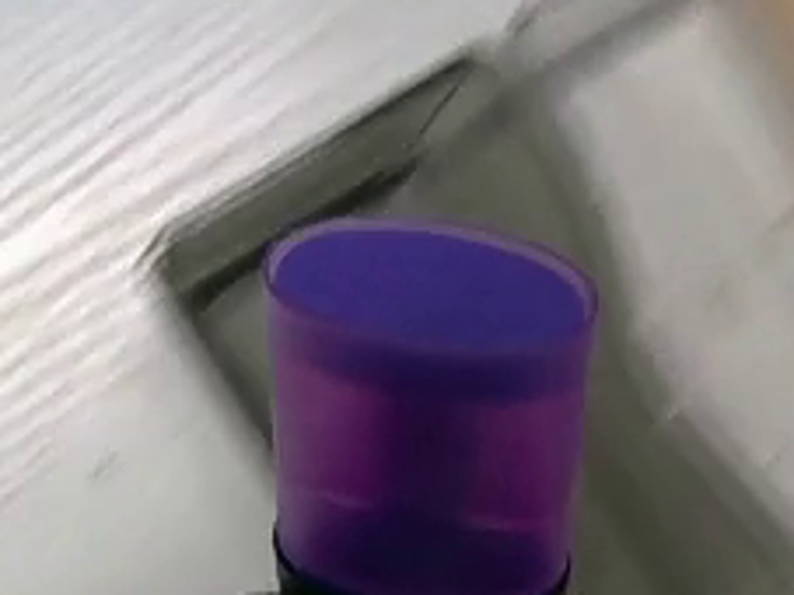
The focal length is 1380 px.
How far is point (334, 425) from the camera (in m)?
0.120
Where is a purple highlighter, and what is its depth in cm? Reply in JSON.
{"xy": [435, 344], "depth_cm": 11.4}
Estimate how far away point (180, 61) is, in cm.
31.2
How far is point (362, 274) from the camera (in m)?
0.122
